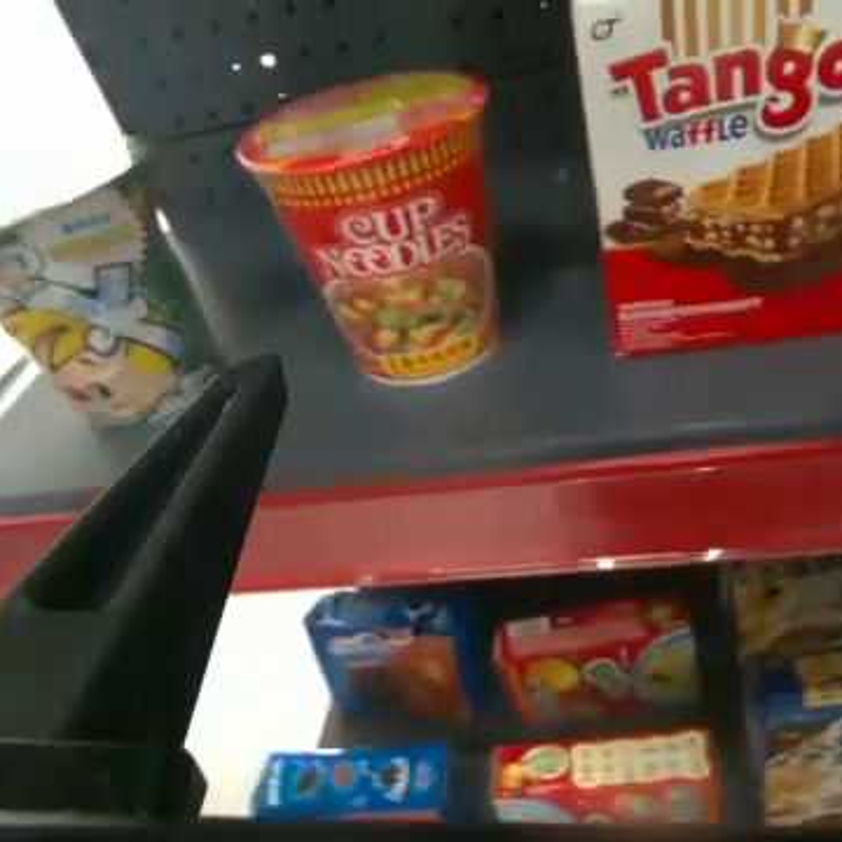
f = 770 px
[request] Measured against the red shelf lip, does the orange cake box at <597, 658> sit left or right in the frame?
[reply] left
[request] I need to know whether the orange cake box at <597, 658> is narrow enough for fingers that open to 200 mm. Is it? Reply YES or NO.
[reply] YES
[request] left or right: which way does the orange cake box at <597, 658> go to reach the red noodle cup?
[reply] left
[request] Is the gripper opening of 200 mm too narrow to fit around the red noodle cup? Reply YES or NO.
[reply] NO
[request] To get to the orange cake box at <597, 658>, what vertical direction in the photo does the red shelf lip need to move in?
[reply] down
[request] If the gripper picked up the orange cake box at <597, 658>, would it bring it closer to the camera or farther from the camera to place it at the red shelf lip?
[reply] closer
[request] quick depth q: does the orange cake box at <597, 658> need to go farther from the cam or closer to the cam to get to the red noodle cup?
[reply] closer
